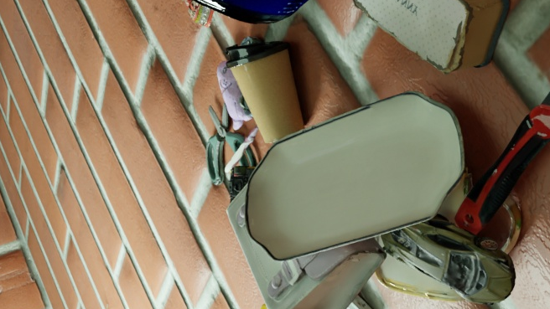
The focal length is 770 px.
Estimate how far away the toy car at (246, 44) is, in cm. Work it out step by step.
Edges: (259, 38), (246, 113)
Physical span ≈ 11.4 cm
Span in pixels = sqrt((259 - 246)^2 + (113 - 38)^2) = 76 px
Depth = focal length * physical span / span in pixels = 770 * 11.4 / 76 = 115.5 cm
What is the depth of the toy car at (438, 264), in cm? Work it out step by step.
Edges: (378, 268), (515, 281)
Physical span ≈ 14.4 cm
Span in pixels = sqrt((515 - 378)^2 + (281 - 268)^2) = 138 px
Depth = focal length * physical span / span in pixels = 770 * 14.4 / 138 = 80.3 cm
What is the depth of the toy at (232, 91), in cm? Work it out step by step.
Edges: (222, 61), (243, 125)
Physical span ≈ 10.6 cm
Span in pixels = sqrt((243 - 222)^2 + (125 - 61)^2) = 67 px
Depth = focal length * physical span / span in pixels = 770 * 10.6 / 67 = 121.8 cm
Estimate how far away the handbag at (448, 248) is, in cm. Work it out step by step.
Edges: (380, 238), (518, 238)
Physical span ≈ 15.5 cm
Span in pixels = 518 - 380 = 138 px
Depth = focal length * physical span / span in pixels = 770 * 15.5 / 138 = 86.5 cm
